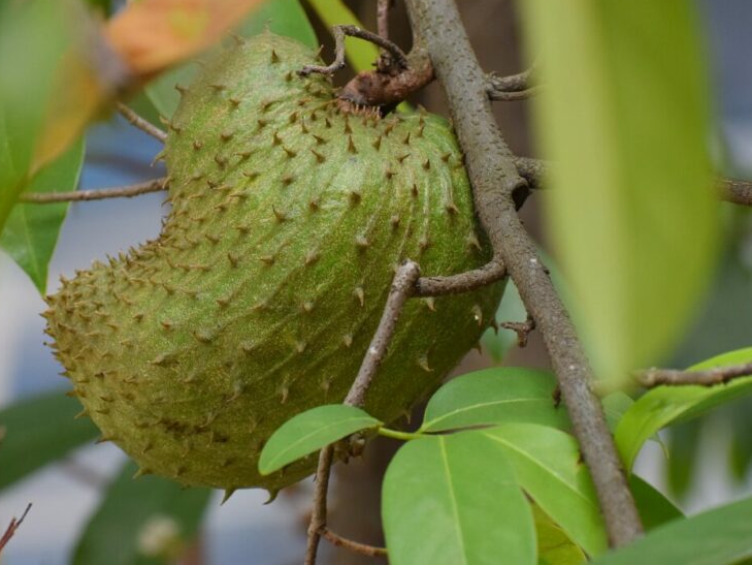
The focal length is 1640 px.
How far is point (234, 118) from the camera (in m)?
0.649
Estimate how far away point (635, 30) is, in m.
0.356
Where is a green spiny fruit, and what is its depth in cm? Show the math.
Location: (272, 273)
Edge pixels: (118, 443), (418, 115)
Apparent size = sqrt((418 - 118)**2 + (443 - 115)**2) = 445 px
Actual size ~ 17.0 cm
Distance = focal length * actual size / apparent size = 1640 * 17.0 / 445 = 62.7 cm
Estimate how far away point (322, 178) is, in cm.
61.7
